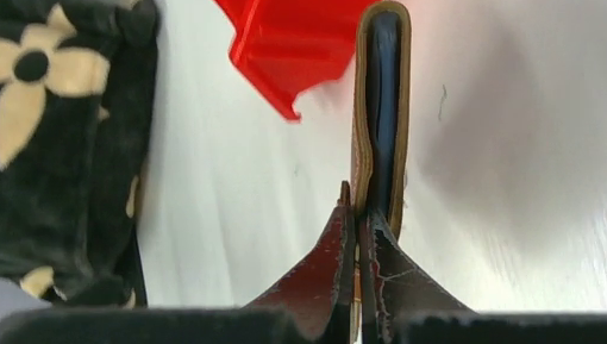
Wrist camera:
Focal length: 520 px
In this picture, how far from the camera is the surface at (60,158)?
53.5 centimeters

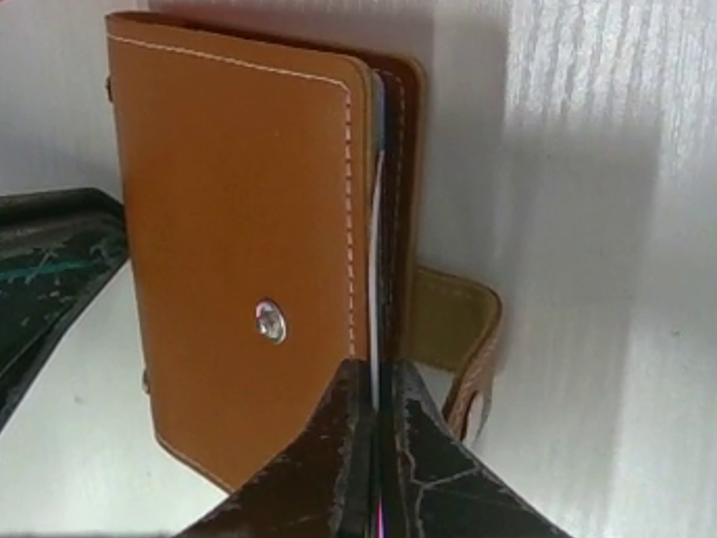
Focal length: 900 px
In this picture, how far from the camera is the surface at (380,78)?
15.9 centimeters

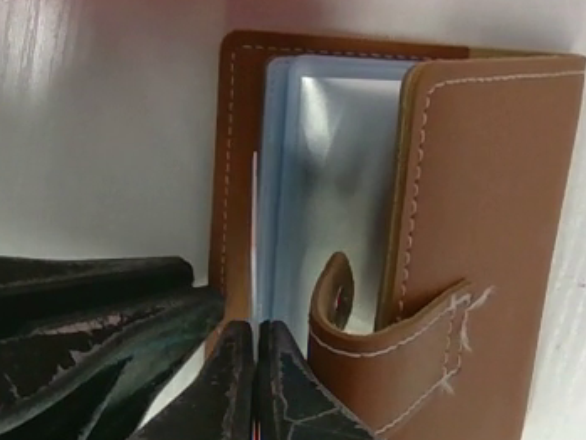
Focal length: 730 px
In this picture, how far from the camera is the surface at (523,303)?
17.7 centimeters

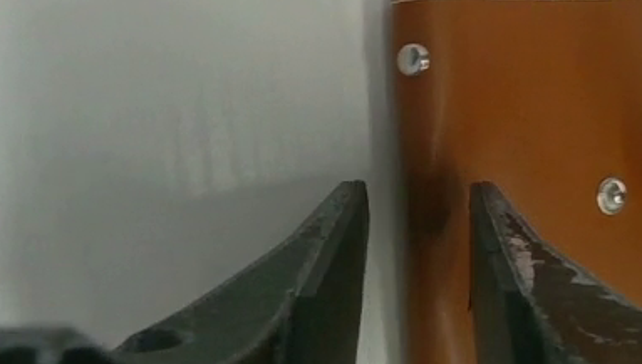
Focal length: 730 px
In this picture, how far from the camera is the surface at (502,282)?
9.1 centimeters

